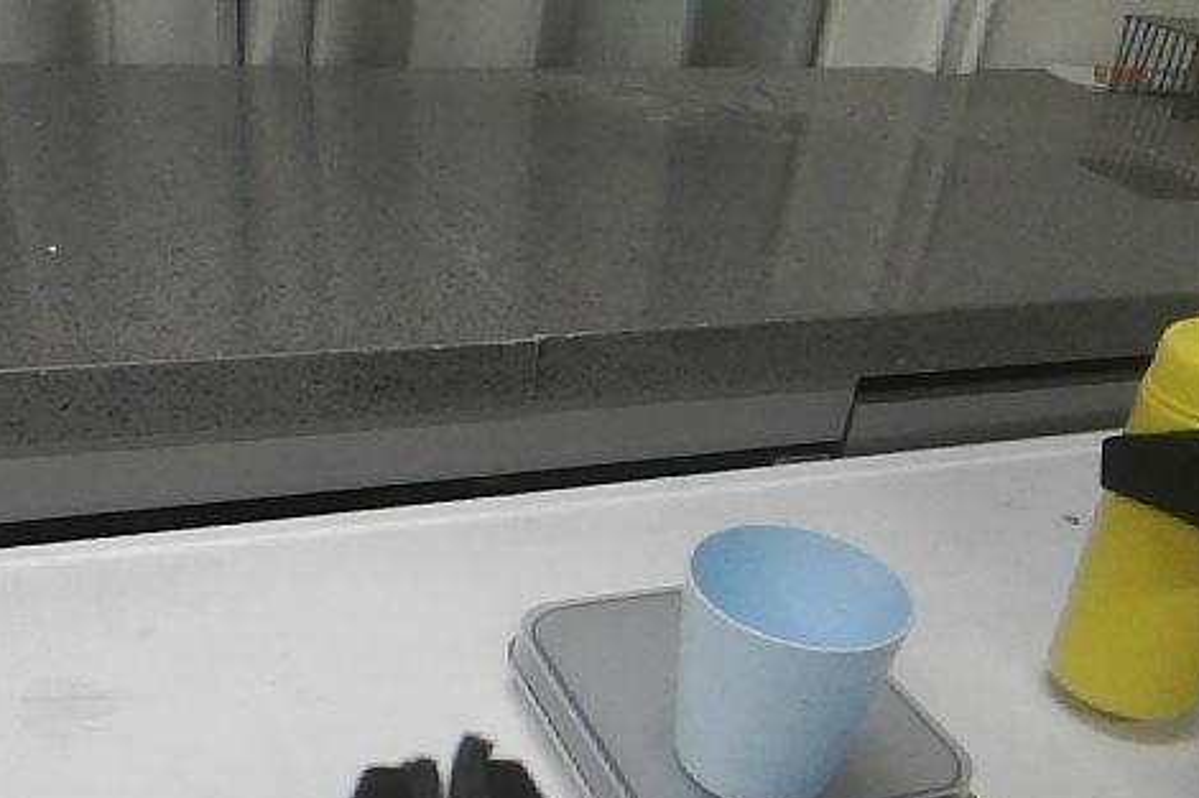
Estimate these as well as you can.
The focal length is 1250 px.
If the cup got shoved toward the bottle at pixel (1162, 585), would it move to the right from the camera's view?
yes
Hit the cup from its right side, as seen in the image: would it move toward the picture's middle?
yes
